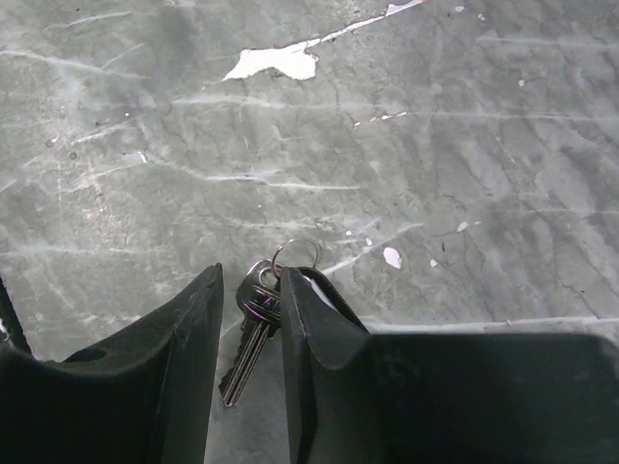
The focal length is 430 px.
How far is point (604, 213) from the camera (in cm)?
16.1
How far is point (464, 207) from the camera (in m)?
0.16
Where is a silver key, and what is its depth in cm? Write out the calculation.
Location: (259, 302)
Endpoints: (243, 388), (267, 259)
Apparent span = √((267 - 243)² + (388 - 259)²) = 131 px
True span ≈ 4.7 cm
Depth = focal length × true span / apparent span = 430 × 4.7 / 131 = 15.4 cm
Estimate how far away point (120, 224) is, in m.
0.15
